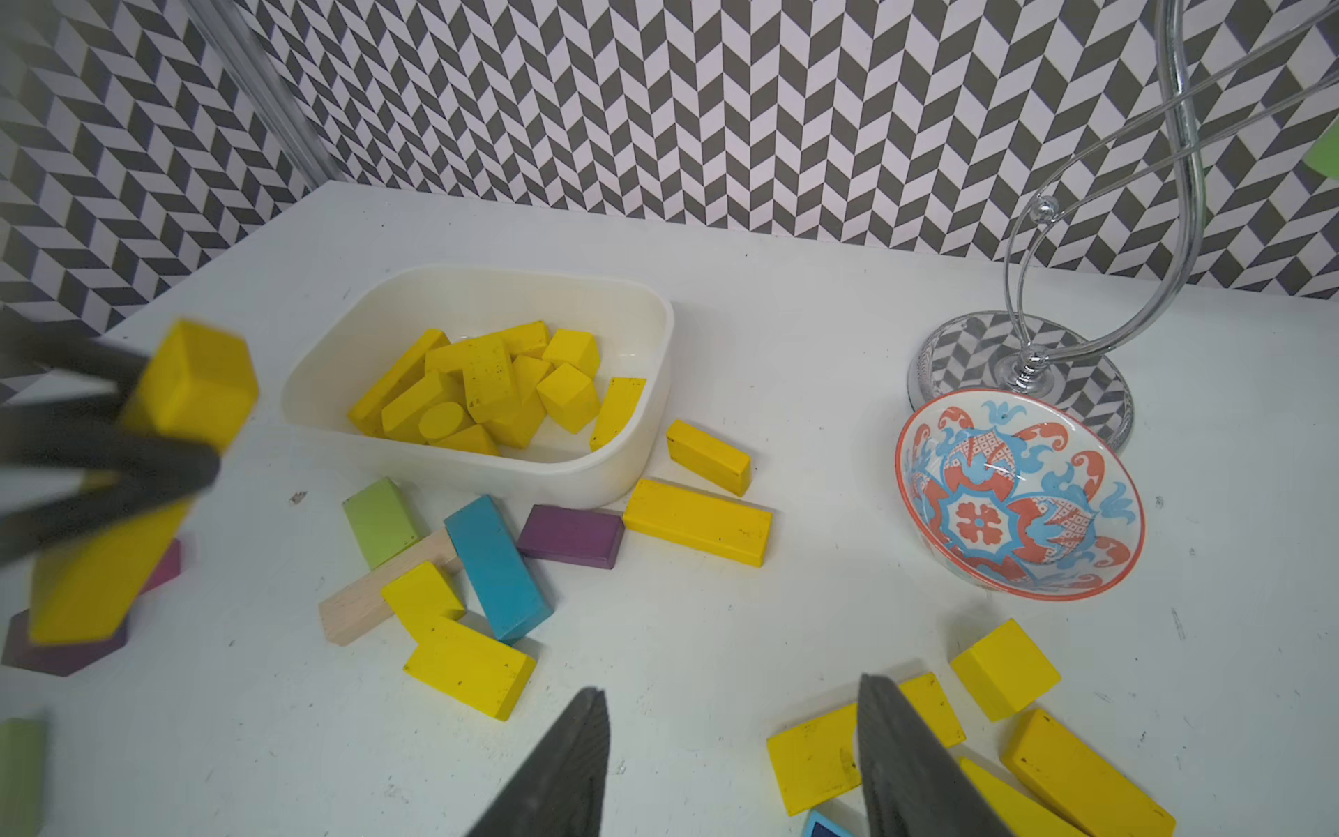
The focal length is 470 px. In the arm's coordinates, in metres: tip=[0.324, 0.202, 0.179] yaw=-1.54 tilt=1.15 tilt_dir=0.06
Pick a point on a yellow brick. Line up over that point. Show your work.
Yellow brick: pixel (1006, 672)
Where the gripper would land: (728, 788)
Offset right in the picture ≈ 0.134 m
Offset up in the picture ≈ 0.042 m
Picture right, in the arm's axes = (cos(yaw), sin(yaw)) = (cos(-1.54), sin(-1.54)) = (0.031, -1.000)
Picture up, in the arm's axes = (-sin(yaw), cos(yaw)) = (1.000, 0.031)
Move = offset right × picture right + offset up × picture up = 0.134 × (0.031, -1.000) + 0.042 × (1.000, 0.031) = (0.046, -0.133) m
Goal = tip + move = (0.324, 0.202) + (0.046, -0.133) = (0.370, 0.069) m
Distance to move = √(0.046² + (-0.133)²) = 0.141 m
Lined up already (within 0.02 m)? 0.141 ≥ 0.02, so no
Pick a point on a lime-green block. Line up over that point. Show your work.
Lime-green block: pixel (379, 515)
Where the gripper would land: (728, 788)
Offset right in the picture ≈ -0.223 m
Offset up in the picture ≈ 0.132 m
Picture right, in the arm's axes = (cos(yaw), sin(yaw)) = (cos(-1.54), sin(-1.54)) = (0.031, -1.000)
Picture up, in the arm's axes = (-sin(yaw), cos(yaw)) = (1.000, 0.031)
Move = offset right × picture right + offset up × picture up = -0.223 × (0.031, -1.000) + 0.132 × (1.000, 0.031) = (0.125, 0.227) m
Goal = tip + move = (0.324, 0.202) + (0.125, 0.227) = (0.449, 0.429) m
Distance to move = √(0.125² + 0.227²) = 0.259 m
Lined up already (within 0.02 m)? 0.259 ≥ 0.02, so no
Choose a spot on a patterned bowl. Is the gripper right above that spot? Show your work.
Patterned bowl: pixel (1020, 498)
Where the gripper would land: (728, 788)
Offset right in the picture ≈ 0.186 m
Offset up in the picture ≈ 0.139 m
Picture right, in the arm's axes = (cos(yaw), sin(yaw)) = (cos(-1.54), sin(-1.54)) = (0.031, -1.000)
Picture up, in the arm's axes = (-sin(yaw), cos(yaw)) = (1.000, 0.031)
Move = offset right × picture right + offset up × picture up = 0.186 × (0.031, -1.000) + 0.139 × (1.000, 0.031) = (0.145, -0.182) m
Goal = tip + move = (0.324, 0.202) + (0.145, -0.182) = (0.469, 0.020) m
Distance to move = √(0.145² + (-0.182)²) = 0.233 m
Lined up (within 0.02 m)? 0.233 ≥ 0.02, so no
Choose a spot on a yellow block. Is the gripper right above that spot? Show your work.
Yellow block: pixel (192, 399)
Where the gripper would land: (728, 788)
Offset right in the picture ≈ -0.140 m
Offset up in the picture ≈ 0.063 m
Picture right, in the arm's axes = (cos(yaw), sin(yaw)) = (cos(-1.54), sin(-1.54)) = (0.031, -1.000)
Picture up, in the arm's axes = (-sin(yaw), cos(yaw)) = (1.000, 0.031)
Move = offset right × picture right + offset up × picture up = -0.140 × (0.031, -1.000) + 0.063 × (1.000, 0.031) = (0.059, 0.142) m
Goal = tip + move = (0.324, 0.202) + (0.059, 0.142) = (0.383, 0.344) m
Distance to move = √(0.059² + 0.142²) = 0.154 m
Lined up (within 0.02 m)? 0.154 ≥ 0.02, so no
